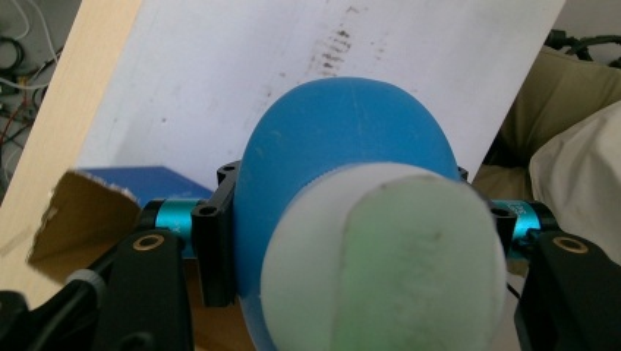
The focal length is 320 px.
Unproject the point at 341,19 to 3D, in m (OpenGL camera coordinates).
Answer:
(0.041, 0.204, -0.415)

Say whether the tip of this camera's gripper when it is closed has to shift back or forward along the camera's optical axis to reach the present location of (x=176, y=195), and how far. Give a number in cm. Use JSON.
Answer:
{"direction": "forward", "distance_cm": 23.0}

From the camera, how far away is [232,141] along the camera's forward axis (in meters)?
0.432

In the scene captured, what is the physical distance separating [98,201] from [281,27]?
0.305 metres

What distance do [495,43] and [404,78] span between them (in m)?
0.124

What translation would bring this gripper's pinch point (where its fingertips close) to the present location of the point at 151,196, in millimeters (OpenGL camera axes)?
(-158, -12, -182)

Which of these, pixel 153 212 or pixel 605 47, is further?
pixel 605 47

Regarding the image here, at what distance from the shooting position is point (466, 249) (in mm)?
58

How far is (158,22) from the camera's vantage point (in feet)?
1.395

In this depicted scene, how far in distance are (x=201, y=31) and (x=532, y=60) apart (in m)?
0.436

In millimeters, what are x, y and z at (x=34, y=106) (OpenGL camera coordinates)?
(-1045, 263, -1192)

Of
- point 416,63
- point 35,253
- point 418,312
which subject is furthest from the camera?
point 416,63

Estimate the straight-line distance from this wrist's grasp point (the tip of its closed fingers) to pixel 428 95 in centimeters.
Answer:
35.3

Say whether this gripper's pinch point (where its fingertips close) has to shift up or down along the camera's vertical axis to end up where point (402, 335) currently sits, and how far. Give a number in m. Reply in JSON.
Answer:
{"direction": "down", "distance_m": 0.022}

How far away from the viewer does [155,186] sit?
1.101 feet

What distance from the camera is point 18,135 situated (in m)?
1.211

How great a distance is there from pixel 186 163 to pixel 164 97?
0.309 ft

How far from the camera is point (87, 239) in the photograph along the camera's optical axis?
352 millimetres

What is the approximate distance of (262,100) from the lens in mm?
426

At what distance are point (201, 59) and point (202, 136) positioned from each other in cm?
10.4

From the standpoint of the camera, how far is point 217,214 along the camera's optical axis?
3.26 inches

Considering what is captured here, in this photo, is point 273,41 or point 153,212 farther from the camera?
point 273,41

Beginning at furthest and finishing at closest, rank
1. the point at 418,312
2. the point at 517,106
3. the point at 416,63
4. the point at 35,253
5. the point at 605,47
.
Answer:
the point at 605,47
the point at 517,106
the point at 416,63
the point at 35,253
the point at 418,312

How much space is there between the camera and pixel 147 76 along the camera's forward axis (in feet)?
1.413

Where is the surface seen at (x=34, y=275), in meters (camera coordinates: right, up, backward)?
(-0.424, -0.154, -0.483)

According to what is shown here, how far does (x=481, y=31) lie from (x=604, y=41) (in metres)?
0.836
